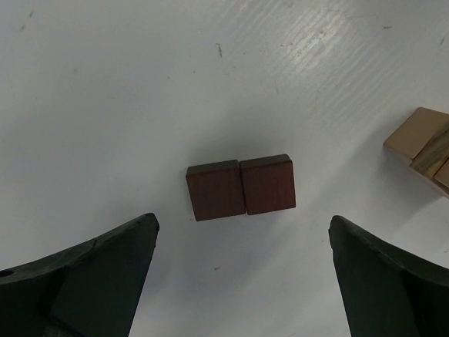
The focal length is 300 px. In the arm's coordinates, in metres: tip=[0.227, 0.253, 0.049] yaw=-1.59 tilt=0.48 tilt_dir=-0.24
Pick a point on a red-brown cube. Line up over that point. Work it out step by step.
Red-brown cube: at (267, 177)
Spot straight below the gripper: (238, 199)
Error right in the picture ≈ 0.017 m
Error up in the picture ≈ 0.012 m
Picture right, in the arm's axes = (cos(yaw), sin(yaw)) = (cos(-1.59), sin(-1.59)) = (-0.019, -1.000)
Picture up, in the arm's axes = (-sin(yaw), cos(yaw)) = (1.000, -0.019)
Move = error right × picture right + error up × picture up = 0.017 × (-0.019, -1.000) + 0.012 × (1.000, -0.019) = (0.012, -0.017) m
Goal = tip + move = (0.227, 0.253) + (0.012, -0.017) = (0.239, 0.236) m
Distance to move = √(0.012² + (-0.017)²) = 0.021 m
Lined up to begin with (within 0.02 m)? 0.021 ≥ 0.02, so no
